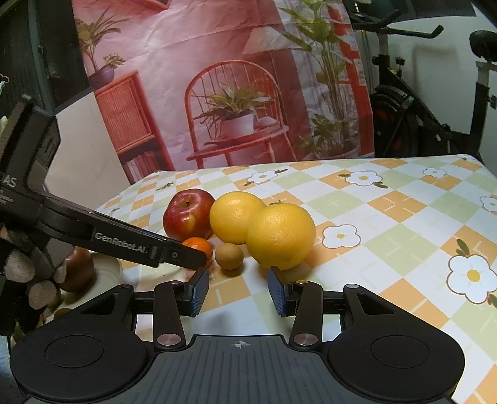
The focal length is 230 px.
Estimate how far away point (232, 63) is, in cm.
77.7
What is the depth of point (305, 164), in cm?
40.6
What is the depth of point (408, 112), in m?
0.791
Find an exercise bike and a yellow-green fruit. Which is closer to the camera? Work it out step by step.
Exercise bike: at (408, 129), depth ~ 84.3 cm
Yellow-green fruit: at (282, 232), depth ~ 17.0 cm
Depths: 17.0 < 84.3
Closer to the camera: yellow-green fruit
